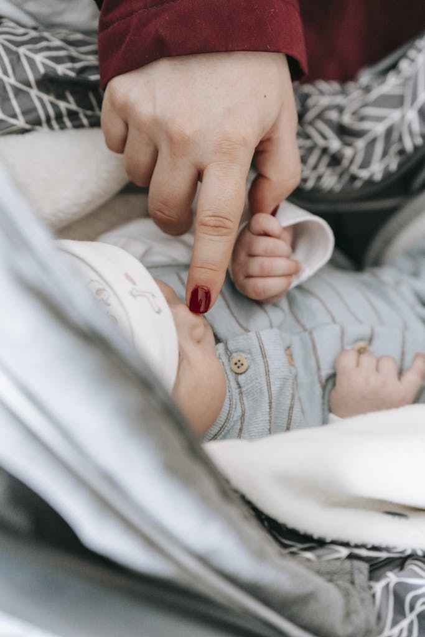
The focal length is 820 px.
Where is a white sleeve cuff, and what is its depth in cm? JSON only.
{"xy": [307, 239], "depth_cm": 57.7}
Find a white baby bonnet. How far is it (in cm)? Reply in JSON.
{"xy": [129, 302], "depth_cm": 41.4}
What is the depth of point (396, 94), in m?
0.597
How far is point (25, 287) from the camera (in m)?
0.297
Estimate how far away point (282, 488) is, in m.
0.423
